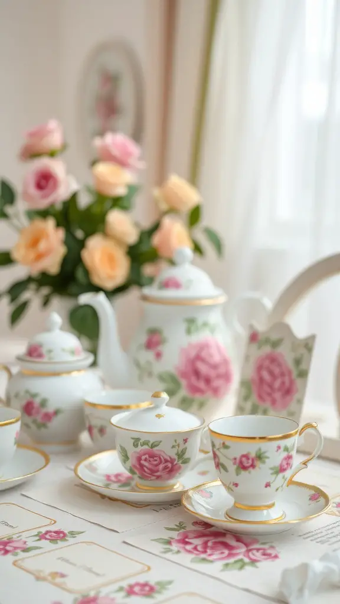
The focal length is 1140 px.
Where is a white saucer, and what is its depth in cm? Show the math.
Pixel: (289, 501)
Edge pixels: (183, 504), (328, 508)
Span in pixels = √((328 − 183)² + (508 − 504)²) = 145 px
True span ≈ 13.8 cm
Distance = focal length × true span / span in pixels = 1140 × 13.8 / 145 = 108.5 cm
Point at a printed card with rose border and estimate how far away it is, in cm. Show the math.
Pixel: (274, 372)
Edge pixels: (264, 414), (287, 325)
Span in pixels = √((287 − 264)² + (414 − 325)²) = 92 px
True span ≈ 10.9 cm
Distance = focal length × true span / span in pixels = 1140 × 10.9 / 92 = 135.1 cm
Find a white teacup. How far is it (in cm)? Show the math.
Pixel: (258, 462)
Edge pixels: (249, 520), (264, 416)
Span in pixels = √((264 − 249)² + (520 − 416)²) = 105 px
True span ≈ 9.6 cm
Distance = focal length × true span / span in pixels = 1140 × 9.6 / 105 = 104.2 cm
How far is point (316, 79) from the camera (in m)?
1.85
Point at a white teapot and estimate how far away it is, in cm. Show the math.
Pixel: (174, 340)
Edge pixels: (143, 287), (218, 416)
Span in pixels = √((218 − 143)² + (416 − 287)²) = 149 px
True span ≈ 18.0 cm
Distance = focal length × true span / span in pixels = 1140 × 18.0 / 149 = 137.7 cm
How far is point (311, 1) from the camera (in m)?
1.81
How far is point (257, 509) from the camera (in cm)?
105.1
